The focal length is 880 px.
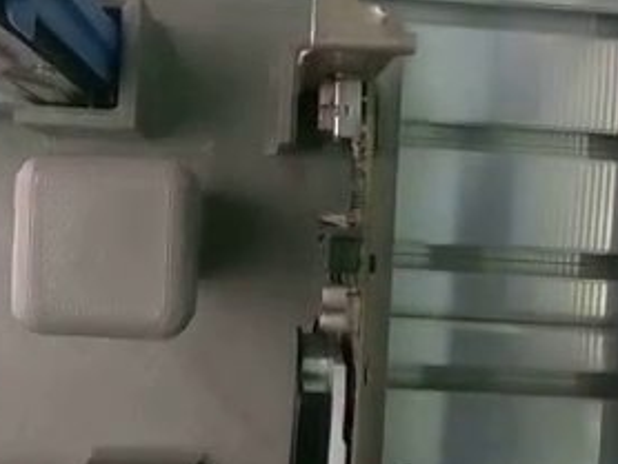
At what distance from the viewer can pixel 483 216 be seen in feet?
0.949

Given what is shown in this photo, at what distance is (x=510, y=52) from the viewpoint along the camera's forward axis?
289 mm

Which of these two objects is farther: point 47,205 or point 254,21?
point 254,21

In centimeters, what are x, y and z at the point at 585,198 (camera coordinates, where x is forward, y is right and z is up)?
(29.1, 9.1, 1.1)

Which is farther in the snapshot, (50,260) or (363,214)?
(363,214)

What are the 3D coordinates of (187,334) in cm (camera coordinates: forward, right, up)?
(27.9, -3.9, -3.3)

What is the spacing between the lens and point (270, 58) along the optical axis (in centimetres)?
28.1

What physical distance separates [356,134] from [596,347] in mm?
138

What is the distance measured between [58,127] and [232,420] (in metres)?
0.107

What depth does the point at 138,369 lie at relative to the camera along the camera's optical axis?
27.8cm

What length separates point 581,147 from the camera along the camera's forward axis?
0.291m

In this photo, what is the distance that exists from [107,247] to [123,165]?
0.53 inches

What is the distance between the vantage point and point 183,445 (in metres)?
0.279

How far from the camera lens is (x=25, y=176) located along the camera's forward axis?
13.9 centimetres

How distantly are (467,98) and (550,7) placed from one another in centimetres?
4.0

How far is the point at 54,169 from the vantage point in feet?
0.454

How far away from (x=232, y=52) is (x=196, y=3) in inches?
0.76

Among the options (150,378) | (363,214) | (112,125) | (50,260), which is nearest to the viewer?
(50,260)

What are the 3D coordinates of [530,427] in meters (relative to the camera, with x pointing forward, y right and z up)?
(0.290, 0.073, -0.065)

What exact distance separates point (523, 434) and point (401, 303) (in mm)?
60

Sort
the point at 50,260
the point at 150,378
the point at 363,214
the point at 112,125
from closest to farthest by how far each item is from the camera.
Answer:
the point at 50,260 < the point at 363,214 < the point at 112,125 < the point at 150,378

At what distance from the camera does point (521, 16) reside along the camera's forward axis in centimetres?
28.9
